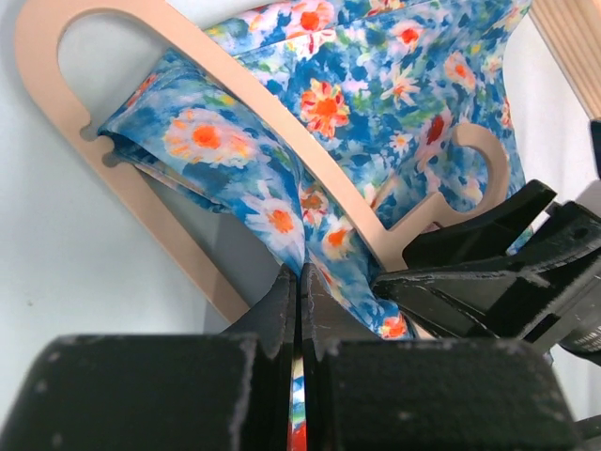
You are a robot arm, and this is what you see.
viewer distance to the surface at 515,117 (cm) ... 36.4
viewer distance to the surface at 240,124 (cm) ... 17.3
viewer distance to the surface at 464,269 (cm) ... 20.5
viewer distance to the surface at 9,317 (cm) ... 16.9
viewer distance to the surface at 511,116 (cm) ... 36.0
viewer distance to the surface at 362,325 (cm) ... 8.6
